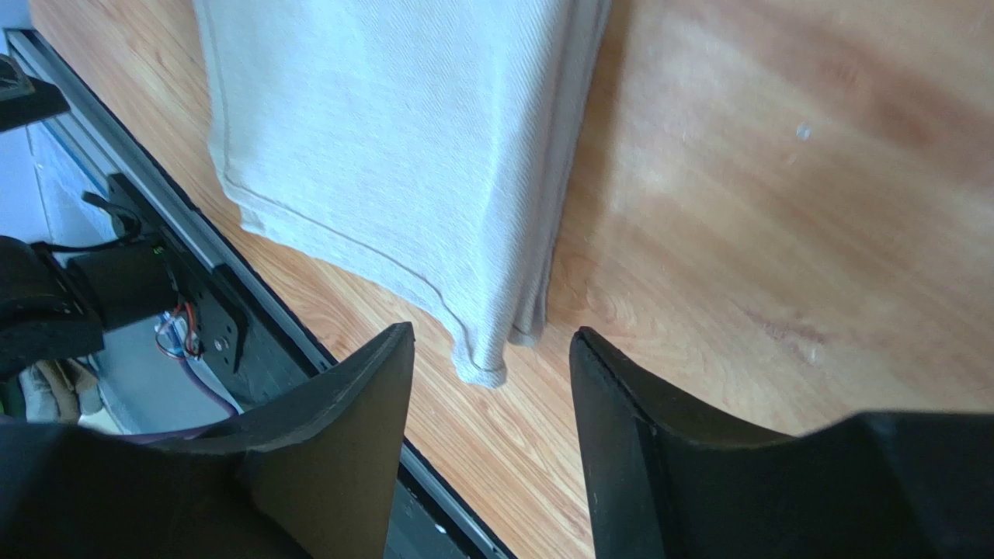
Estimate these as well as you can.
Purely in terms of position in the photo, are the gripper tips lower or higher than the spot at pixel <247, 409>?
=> higher
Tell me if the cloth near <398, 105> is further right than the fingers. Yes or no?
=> no
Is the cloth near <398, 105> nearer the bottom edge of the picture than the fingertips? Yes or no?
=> no
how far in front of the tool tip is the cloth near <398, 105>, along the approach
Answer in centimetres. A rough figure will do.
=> 11
